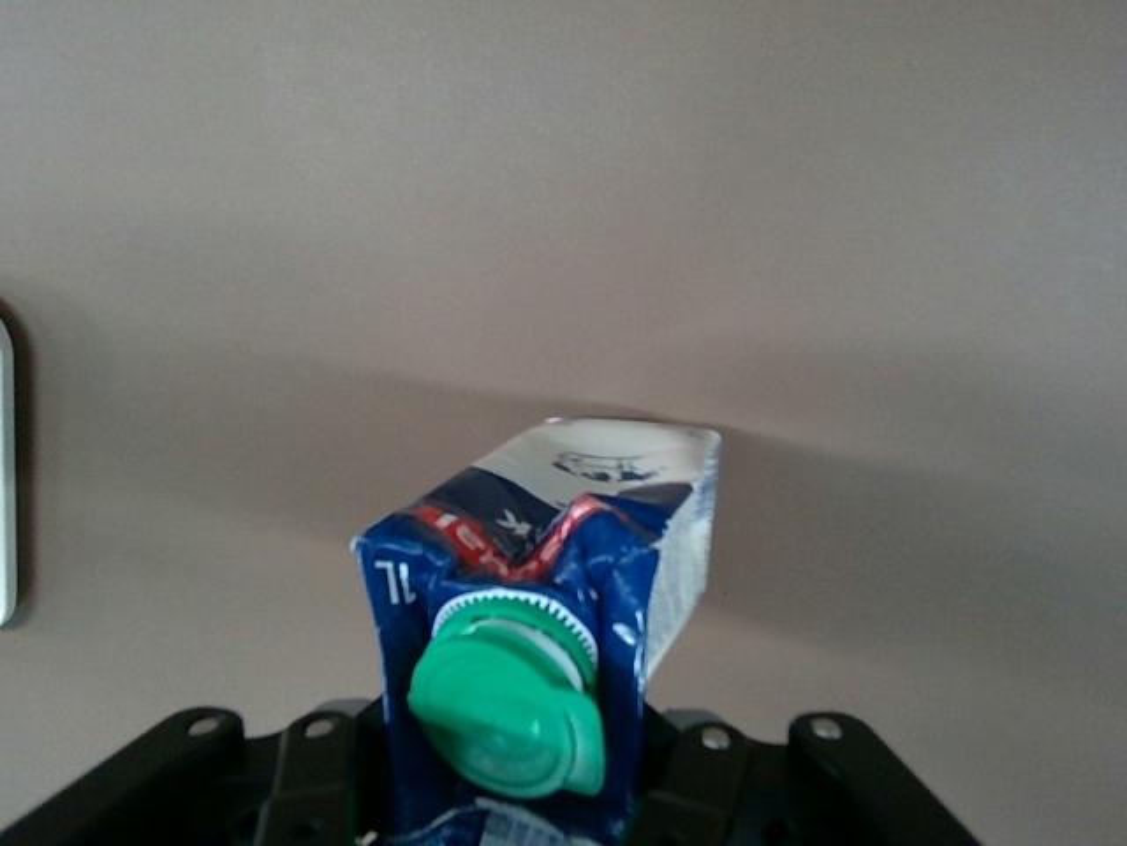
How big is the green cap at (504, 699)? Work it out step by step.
True size ≈ 3.1 cm
Edges: (498, 588), (511, 796)
Size in the image = √((511 − 498)² + (796 − 588)²) = 208 px
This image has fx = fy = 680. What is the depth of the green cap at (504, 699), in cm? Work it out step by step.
Distance from the camera = focal length × true size / size in the image = 680 × 3.1 / 208 = 10.1 cm
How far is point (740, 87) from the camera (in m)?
0.279
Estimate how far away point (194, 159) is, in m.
0.323
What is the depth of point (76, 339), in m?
0.361
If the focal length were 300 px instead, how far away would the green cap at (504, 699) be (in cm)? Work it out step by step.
Distance from the camera = focal length × true size / size in the image = 300 × 3.1 / 208 = 4.5 cm
